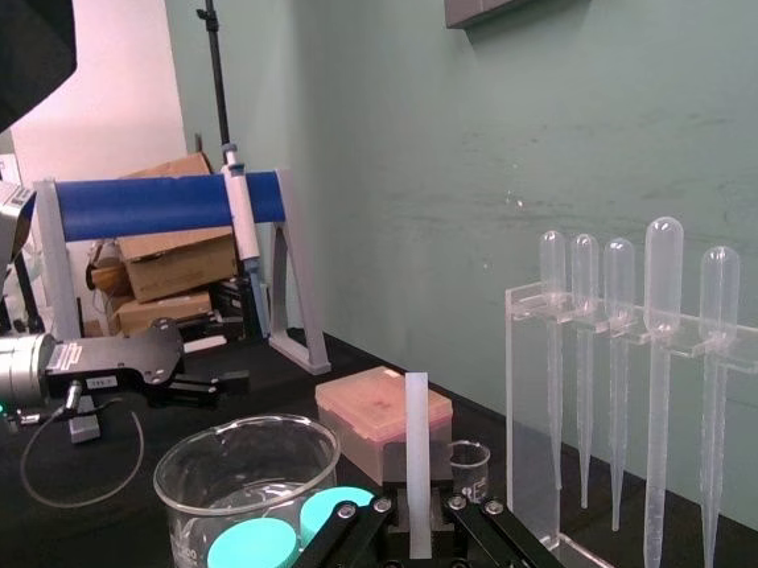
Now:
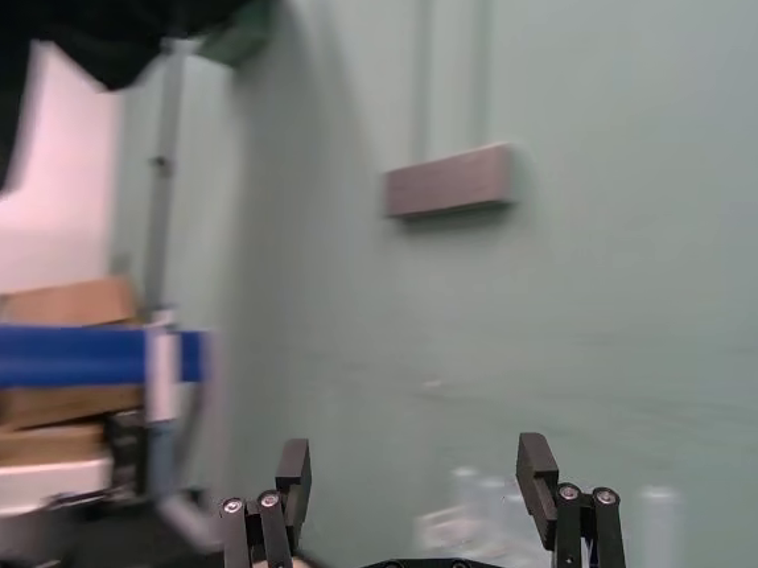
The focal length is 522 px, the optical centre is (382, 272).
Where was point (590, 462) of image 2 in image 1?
[698, 259]
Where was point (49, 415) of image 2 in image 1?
[167, 287]
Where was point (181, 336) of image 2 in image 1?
[250, 176]
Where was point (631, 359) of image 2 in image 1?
[751, 135]
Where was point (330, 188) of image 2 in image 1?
[386, 9]
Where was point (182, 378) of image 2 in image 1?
[259, 218]
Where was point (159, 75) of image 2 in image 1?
out of view
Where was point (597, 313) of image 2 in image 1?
[707, 88]
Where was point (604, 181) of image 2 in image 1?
out of view
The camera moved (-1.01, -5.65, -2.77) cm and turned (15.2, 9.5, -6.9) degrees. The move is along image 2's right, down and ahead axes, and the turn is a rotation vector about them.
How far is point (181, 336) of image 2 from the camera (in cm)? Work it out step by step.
In image 1: (250, 176)
Lens distortion: small
Corrected for the turn = (250, 176) rotated by (-15.2, -9.5, 6.9) degrees = (161, 293)
Parallax in y = 293 - 336 = -43 px
Pixels from centre = 293 - 272 = 21 px
Depth = (focal length × move down - pixels from centre × move ahead) / parallax = (522 × (-5.65) - 21 × (-2.77)) / (-43) = (-2949.3 - (-58.17)) / (-43) = -2891.13 / (-43) = 67.2 cm
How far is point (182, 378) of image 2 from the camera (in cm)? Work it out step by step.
In image 1: (259, 218)
Lens distortion: small
Corrected for the turn = (259, 218) rotated by (-15.2, -9.5, 6.9) degrees = (161, 337)
Parallax in y = 337 - 378 = -41 px
Pixels from centre = 337 - 272 = 65 px
Depth = (focal length × move down - pixels from centre × move ahead) / parallax = (522 × (-5.65) - 65 × (-2.77)) / (-41) = (-2949.3 - (-180.05)) / (-41) = -2769.25 / (-41) = 67.5 cm
